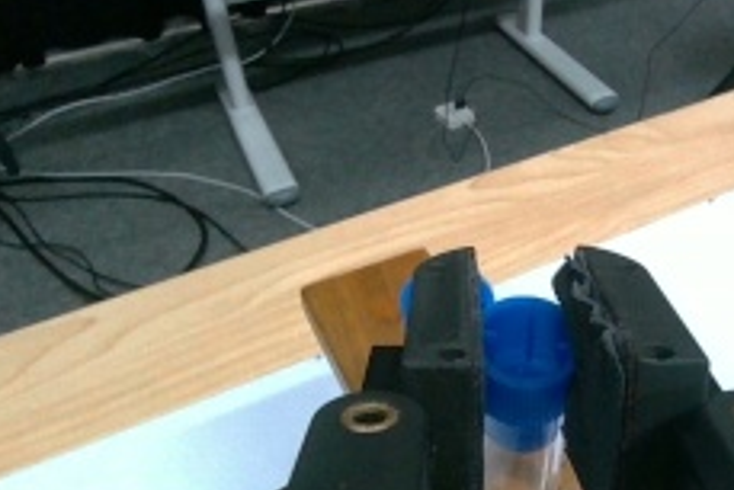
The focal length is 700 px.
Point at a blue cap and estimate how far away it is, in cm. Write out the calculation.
Pixel: (527, 344)
Edges: (528, 299), (528, 449)
Apparent size = 449 − 299 = 150 px
True size ≈ 2.1 cm
Distance from the camera = focal length × true size ÷ apparent size = 700 × 2.1 ÷ 150 = 9.8 cm
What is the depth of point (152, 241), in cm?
129.1
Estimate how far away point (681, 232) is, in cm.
32.2
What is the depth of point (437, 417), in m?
0.077
